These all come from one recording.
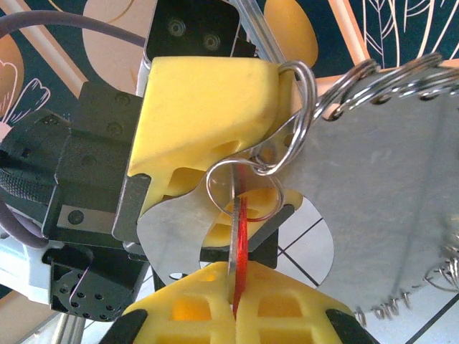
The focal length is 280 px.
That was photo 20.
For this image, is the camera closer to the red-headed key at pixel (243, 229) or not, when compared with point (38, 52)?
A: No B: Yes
B
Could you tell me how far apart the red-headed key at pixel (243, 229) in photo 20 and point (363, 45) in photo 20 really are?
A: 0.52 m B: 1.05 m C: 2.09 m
A
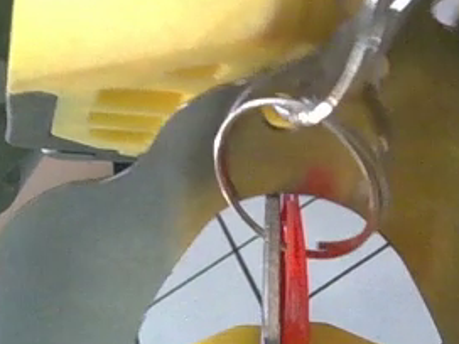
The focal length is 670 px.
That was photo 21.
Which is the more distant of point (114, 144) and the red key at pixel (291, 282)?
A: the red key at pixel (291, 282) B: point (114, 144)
B
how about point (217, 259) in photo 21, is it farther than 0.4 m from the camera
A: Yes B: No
A
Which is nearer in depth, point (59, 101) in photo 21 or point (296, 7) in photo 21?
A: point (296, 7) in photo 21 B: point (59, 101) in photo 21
A
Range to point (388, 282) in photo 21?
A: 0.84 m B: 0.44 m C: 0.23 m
B
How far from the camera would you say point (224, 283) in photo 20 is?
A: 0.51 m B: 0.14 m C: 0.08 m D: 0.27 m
C
